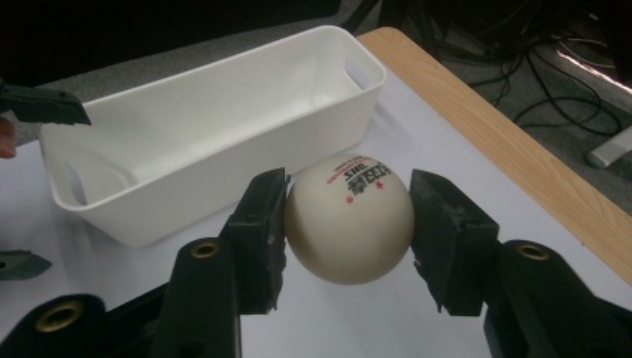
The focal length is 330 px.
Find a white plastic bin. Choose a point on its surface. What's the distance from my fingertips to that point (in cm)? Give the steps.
Where the fingertips would meet: pixel (341, 197), depth ≈ 11.2 cm
White plastic bin: pixel (257, 114), depth ≈ 36.5 cm
Forward = object depth − fingertip depth = 36.5 − 11.2 = 25.3 cm
Right of the fingertips ≈ -7.4 cm
Down from the fingertips ≈ -7.9 cm
Straight-line distance = √(forward² + right² + down²) = √(25.3² + (-7.4)² + (-7.9)²) = 27.5 cm
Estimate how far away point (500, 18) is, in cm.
125.8
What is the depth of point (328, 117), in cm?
28.5
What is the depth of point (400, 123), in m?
0.393
